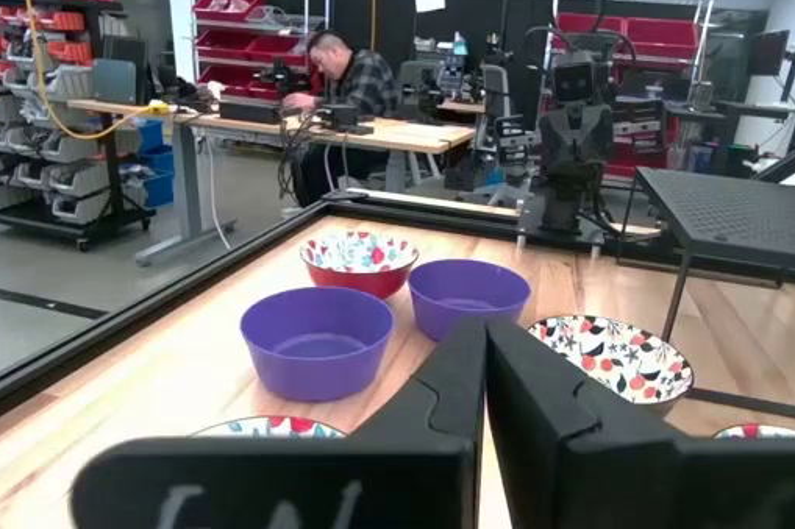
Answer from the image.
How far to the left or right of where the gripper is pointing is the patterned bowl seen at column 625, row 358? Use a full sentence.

Relative to the jaws, the side-to-side position of the patterned bowl seen at column 625, row 358 is 0.139 m to the right.

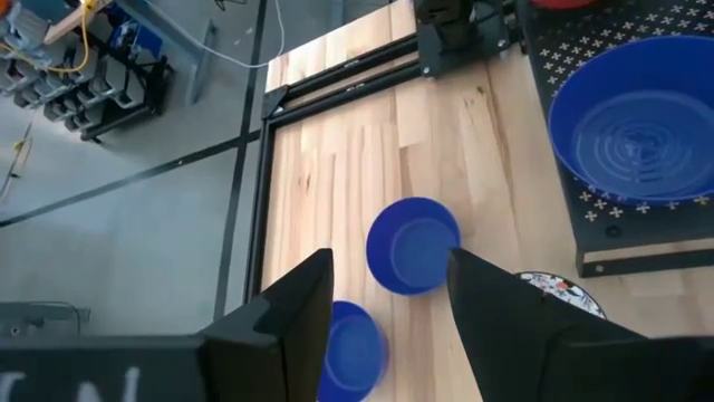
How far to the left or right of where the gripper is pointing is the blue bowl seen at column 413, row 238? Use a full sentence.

Relative to the jaws, the side-to-side position of the blue bowl seen at column 413, row 238 is 0.059 m to the right.

